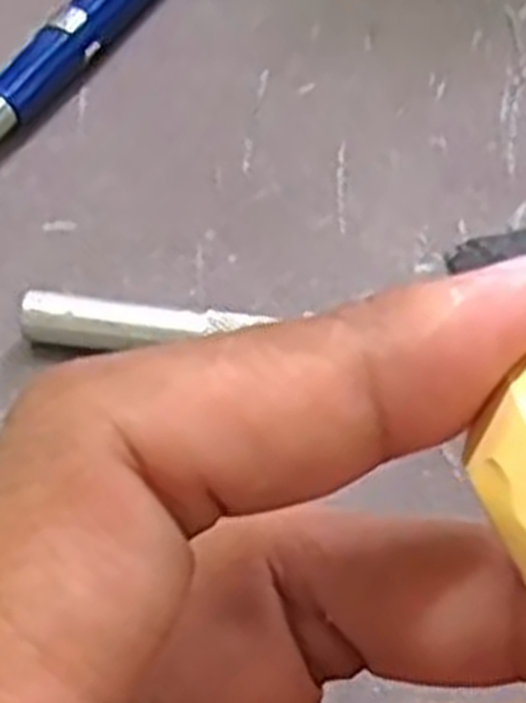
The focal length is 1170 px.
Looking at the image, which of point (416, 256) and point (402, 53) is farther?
point (402, 53)

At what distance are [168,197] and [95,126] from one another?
0.83 inches

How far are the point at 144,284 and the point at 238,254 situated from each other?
0.053 feet

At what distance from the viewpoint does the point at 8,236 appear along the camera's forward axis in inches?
7.88

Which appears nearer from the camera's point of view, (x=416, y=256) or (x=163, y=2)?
(x=416, y=256)

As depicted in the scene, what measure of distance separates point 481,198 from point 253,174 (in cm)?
3.9

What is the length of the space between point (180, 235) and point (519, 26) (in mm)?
79

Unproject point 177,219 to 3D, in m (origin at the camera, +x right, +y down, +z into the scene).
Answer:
(-0.014, -0.021, 0.201)

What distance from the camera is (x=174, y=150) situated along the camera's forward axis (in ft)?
0.690

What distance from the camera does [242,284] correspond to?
0.194 m

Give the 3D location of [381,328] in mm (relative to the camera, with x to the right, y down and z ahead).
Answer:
(9, -2, 94)

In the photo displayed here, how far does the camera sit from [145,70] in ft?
0.723

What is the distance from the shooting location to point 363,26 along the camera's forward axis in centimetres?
22.8

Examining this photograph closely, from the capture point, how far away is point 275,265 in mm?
196

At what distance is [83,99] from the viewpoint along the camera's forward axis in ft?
0.712

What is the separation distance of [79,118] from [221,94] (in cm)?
2.5

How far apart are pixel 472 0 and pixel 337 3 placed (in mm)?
26

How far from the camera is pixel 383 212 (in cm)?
20.2

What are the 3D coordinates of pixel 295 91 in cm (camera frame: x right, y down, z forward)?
(0.6, -4.6, 21.9)

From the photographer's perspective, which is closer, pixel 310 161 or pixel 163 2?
pixel 310 161

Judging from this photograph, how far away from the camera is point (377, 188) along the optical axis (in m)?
0.205
